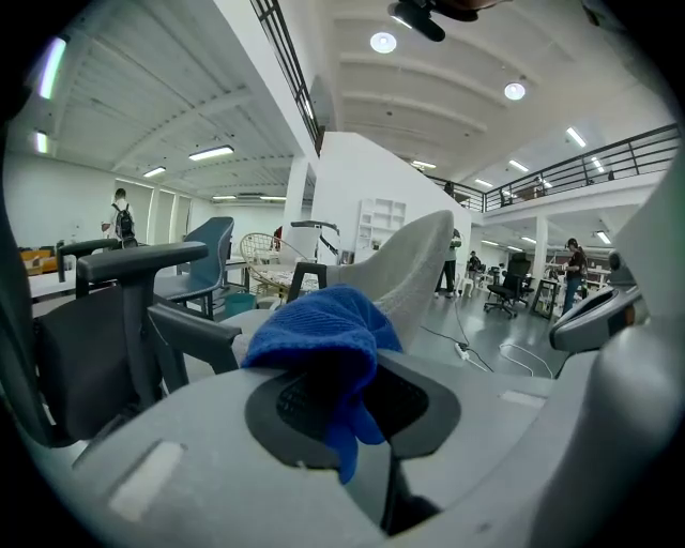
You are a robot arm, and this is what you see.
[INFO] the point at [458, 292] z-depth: 3.29 m
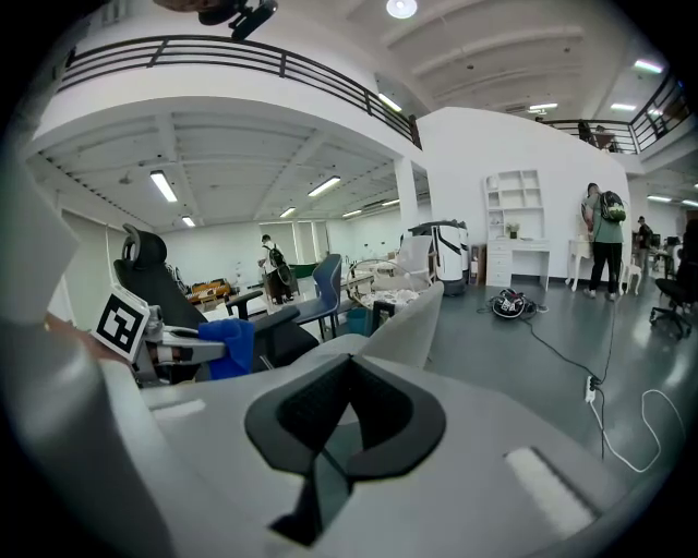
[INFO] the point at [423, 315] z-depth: 0.23 m
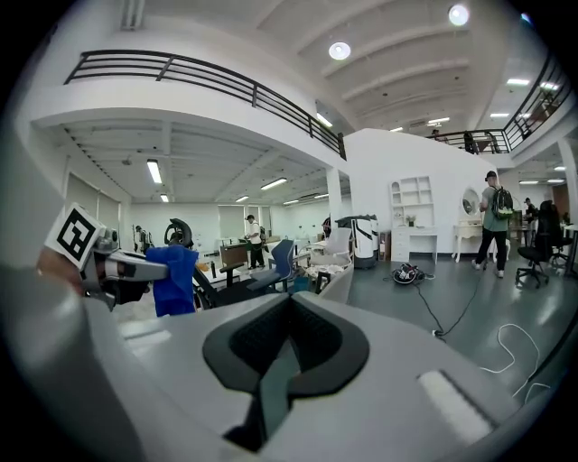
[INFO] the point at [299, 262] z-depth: 2.84 m
